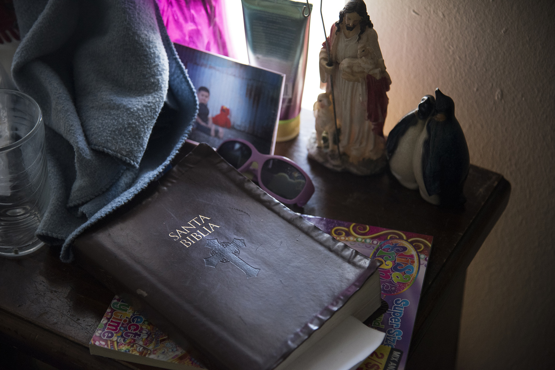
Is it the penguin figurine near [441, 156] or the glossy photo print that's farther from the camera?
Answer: the glossy photo print
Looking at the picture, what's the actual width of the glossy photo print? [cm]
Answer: 13.7 cm
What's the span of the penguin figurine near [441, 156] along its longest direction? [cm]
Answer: 9.9 cm
